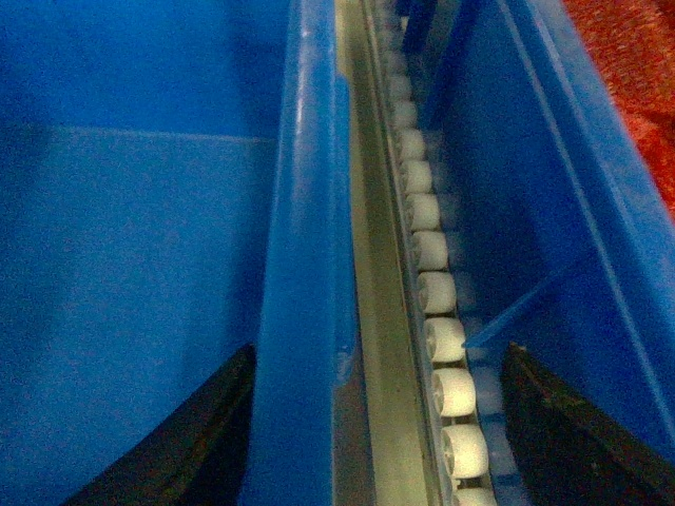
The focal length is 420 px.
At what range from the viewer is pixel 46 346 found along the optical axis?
0.787ft

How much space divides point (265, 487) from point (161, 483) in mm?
18

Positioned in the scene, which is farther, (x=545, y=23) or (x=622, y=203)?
(x=545, y=23)

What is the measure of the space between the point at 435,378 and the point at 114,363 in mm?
197

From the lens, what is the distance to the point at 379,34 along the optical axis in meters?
0.483

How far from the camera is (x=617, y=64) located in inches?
10.79

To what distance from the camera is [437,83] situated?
0.336 metres

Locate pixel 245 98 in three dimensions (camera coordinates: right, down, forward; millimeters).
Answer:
(-65, -107, 274)

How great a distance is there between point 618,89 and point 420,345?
0.702 feet

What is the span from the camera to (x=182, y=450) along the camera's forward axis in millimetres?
66

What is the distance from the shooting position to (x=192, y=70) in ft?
0.814

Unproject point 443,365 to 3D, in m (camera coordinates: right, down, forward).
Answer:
(0.067, 0.070, 0.286)

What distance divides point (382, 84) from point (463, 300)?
9.76 inches

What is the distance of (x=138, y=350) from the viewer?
0.241 meters

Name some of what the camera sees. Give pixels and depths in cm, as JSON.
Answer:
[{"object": "box", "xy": [137, 264], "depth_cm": 26.3}, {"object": "white roller track", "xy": [439, 285], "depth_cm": 31.6}]

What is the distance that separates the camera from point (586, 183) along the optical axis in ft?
0.454

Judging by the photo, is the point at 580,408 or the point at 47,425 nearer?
the point at 580,408

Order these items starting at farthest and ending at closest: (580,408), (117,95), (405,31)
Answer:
(405,31) → (117,95) → (580,408)
